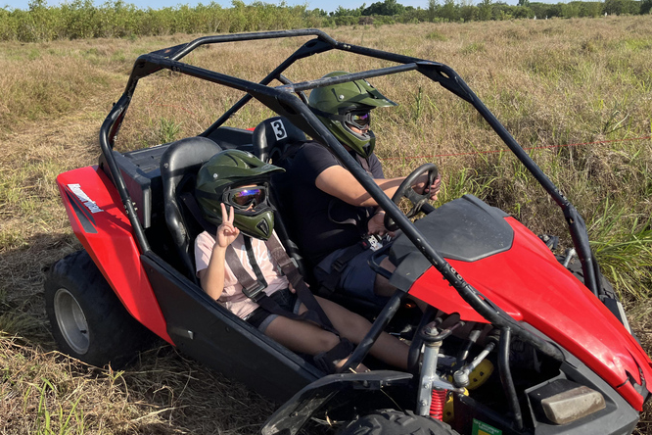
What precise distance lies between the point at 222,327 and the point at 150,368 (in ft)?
2.96

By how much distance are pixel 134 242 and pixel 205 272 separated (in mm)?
386

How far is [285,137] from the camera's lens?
2.67 meters

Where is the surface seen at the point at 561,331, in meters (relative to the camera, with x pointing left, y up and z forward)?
(-0.73, -0.35, 1.71)

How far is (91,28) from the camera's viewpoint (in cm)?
2892

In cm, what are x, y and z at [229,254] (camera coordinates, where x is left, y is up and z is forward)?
(41, -16, 229)

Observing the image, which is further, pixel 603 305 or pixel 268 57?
pixel 268 57

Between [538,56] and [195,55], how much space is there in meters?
8.33

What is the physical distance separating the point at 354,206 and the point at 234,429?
3.59ft

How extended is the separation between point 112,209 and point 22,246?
1.91 meters

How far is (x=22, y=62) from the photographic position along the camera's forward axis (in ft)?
38.2

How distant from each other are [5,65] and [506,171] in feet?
34.2

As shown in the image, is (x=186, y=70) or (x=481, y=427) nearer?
(x=481, y=427)

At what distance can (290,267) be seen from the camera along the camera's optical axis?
238 centimetres

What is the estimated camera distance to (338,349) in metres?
2.06

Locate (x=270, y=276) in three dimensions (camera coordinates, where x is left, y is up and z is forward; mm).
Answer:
(242, -258, 2366)

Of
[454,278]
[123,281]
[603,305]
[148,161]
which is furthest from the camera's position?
[148,161]

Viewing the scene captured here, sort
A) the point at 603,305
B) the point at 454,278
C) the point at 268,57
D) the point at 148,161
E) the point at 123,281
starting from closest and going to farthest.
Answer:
the point at 454,278 → the point at 603,305 → the point at 123,281 → the point at 148,161 → the point at 268,57

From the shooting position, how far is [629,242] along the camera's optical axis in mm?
2910

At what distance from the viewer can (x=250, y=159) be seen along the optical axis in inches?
87.3

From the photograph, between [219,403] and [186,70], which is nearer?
[186,70]

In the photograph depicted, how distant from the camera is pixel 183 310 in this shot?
2.17m

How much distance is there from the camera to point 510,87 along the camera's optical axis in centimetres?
579
